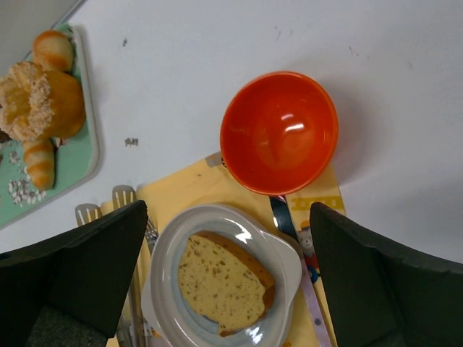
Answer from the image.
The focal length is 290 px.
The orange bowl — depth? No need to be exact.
28 centimeters or so.
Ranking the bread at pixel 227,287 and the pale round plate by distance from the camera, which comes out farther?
The pale round plate, it's more distant.
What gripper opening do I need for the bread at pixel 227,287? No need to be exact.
11 centimeters
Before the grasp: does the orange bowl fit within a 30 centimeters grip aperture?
Yes
